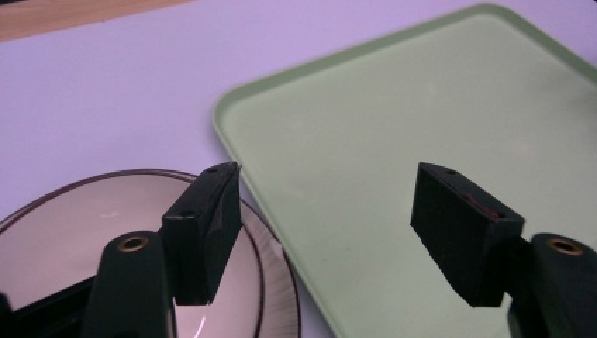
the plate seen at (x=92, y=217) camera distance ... 22 cm
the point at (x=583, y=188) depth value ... 29 cm
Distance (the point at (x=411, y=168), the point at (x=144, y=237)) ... 27 cm
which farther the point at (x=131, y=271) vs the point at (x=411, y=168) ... the point at (x=411, y=168)
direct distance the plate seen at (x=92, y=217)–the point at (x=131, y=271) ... 21 cm
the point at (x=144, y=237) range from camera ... 7 cm
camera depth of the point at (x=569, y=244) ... 7 cm
